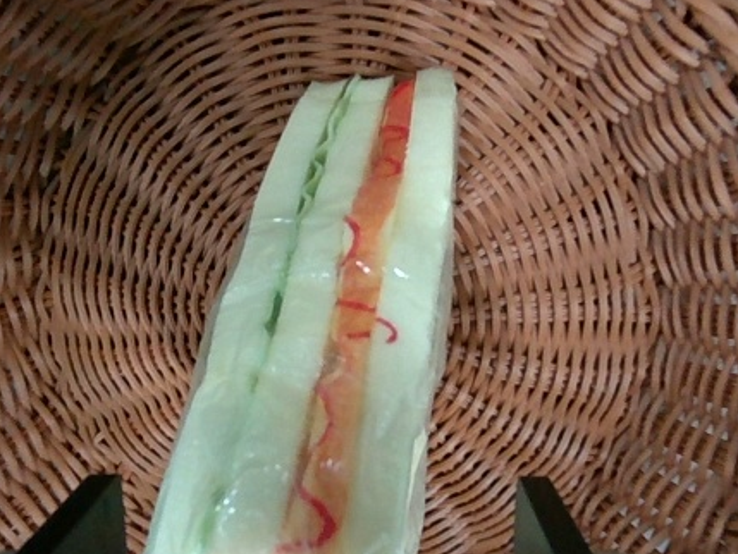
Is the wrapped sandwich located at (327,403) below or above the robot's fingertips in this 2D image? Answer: above
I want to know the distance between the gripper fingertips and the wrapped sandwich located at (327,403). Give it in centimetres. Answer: roughly 3.8 cm
